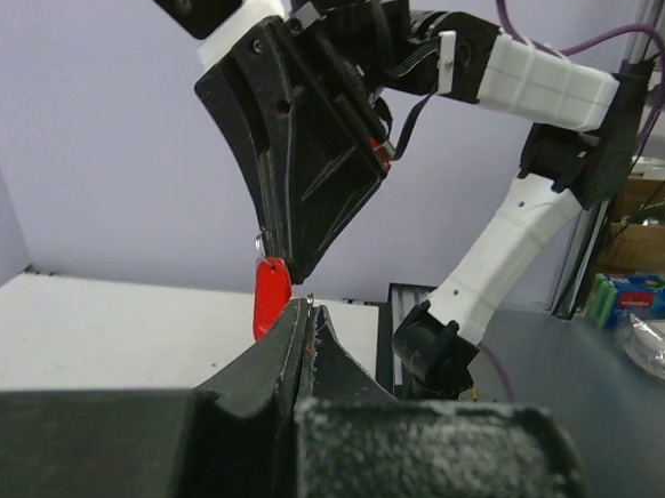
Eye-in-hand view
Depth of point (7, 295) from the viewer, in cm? 78.3
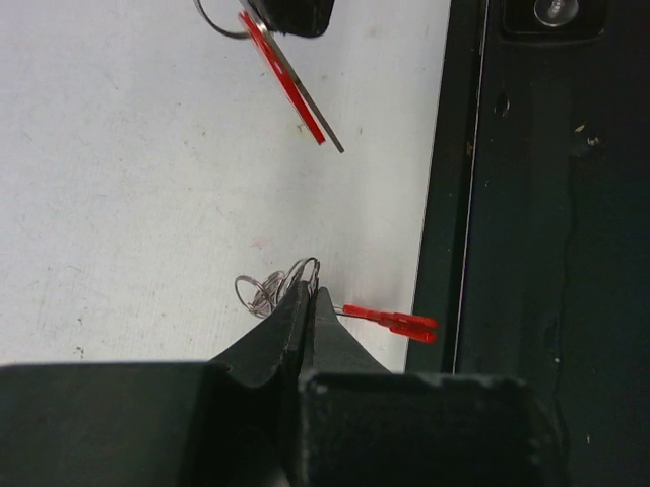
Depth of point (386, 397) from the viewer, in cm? 3.2
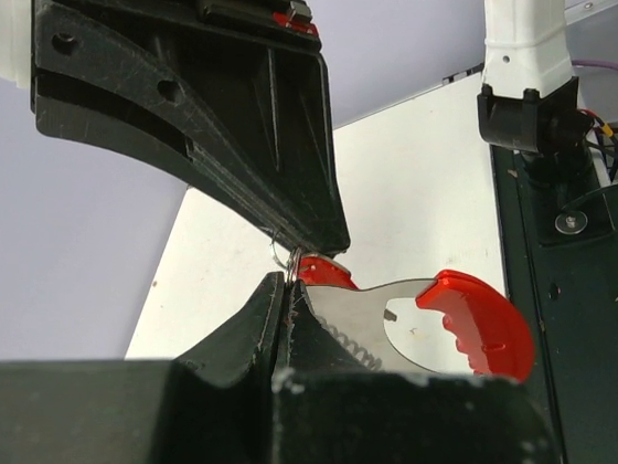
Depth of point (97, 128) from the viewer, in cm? 15.3
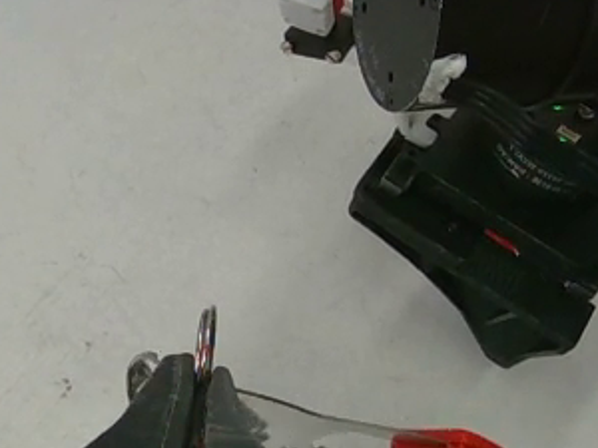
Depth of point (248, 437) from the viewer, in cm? 10.1
